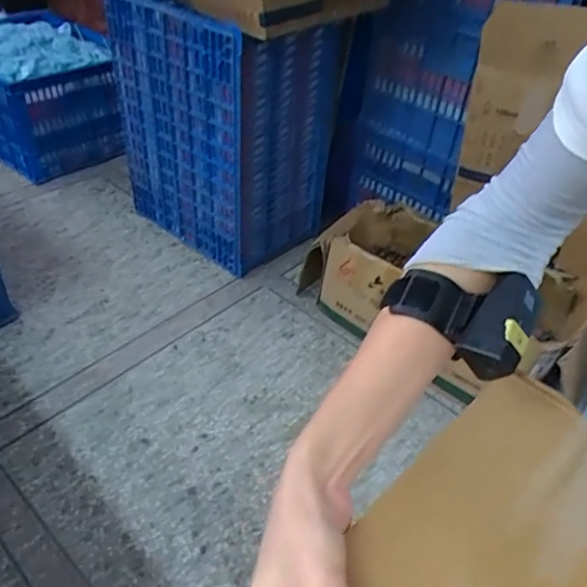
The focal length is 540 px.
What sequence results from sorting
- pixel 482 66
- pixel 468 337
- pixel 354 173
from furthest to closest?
pixel 354 173, pixel 482 66, pixel 468 337

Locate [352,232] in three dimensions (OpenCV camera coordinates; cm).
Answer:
(20.1, -20.7, 184.2)

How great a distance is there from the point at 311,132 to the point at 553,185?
1.585 meters

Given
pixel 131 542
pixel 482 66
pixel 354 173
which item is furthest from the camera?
pixel 354 173

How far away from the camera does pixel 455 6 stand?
1521 millimetres

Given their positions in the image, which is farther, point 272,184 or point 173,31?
point 272,184

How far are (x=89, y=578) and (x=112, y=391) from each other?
49.4 centimetres

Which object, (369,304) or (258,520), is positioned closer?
(258,520)

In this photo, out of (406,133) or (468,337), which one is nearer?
(468,337)

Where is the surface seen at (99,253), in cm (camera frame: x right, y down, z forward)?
(-68.9, -14.0, 190.4)

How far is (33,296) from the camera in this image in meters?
1.693

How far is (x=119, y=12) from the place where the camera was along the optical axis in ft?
5.437

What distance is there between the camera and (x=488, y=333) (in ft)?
1.098

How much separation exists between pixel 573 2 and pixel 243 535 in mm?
1459

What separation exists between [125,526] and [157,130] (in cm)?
127.8

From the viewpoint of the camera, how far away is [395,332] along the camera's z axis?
35.9 cm

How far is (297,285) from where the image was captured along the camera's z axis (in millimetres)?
1848

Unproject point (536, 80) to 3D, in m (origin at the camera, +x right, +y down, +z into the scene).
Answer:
(0.616, -0.540, 1.377)

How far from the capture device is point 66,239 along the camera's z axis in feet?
6.448

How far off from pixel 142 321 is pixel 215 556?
78.6cm

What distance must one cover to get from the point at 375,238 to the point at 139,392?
95.2 cm

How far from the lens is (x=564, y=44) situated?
132.5 centimetres

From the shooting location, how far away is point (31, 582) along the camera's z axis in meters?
1.059
